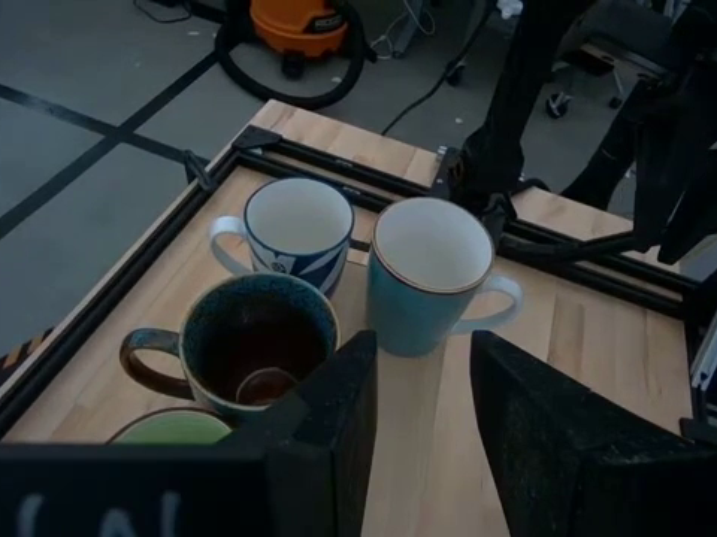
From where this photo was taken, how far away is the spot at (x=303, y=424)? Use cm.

approx. 6.5 centimetres

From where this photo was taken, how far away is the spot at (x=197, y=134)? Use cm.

approx. 205.2 centimetres

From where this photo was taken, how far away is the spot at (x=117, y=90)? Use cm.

approx. 219.7 centimetres

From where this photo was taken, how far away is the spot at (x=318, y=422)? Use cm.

approx. 6.5 centimetres

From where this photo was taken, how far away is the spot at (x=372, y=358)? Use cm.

approx. 9.2 centimetres

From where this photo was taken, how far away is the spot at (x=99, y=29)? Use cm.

approx. 250.4 centimetres

